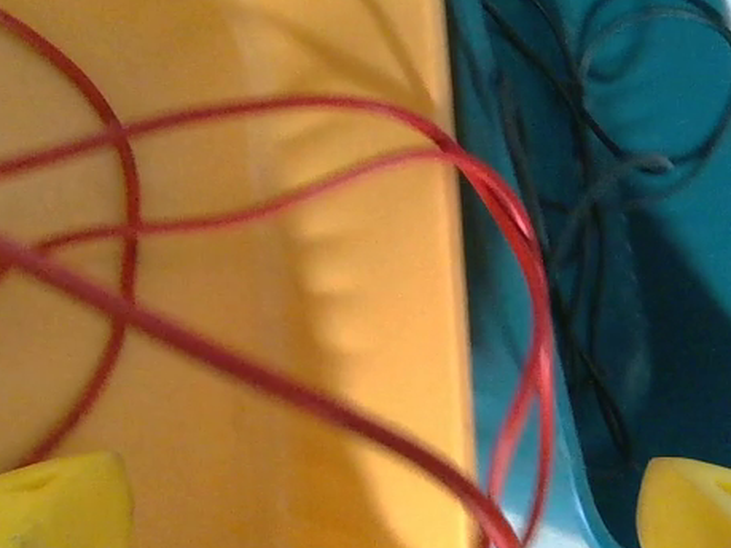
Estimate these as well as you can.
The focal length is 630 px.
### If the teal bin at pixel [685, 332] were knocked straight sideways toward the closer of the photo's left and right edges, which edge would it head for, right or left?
Right

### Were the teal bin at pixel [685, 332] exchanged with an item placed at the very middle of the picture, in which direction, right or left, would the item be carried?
Right

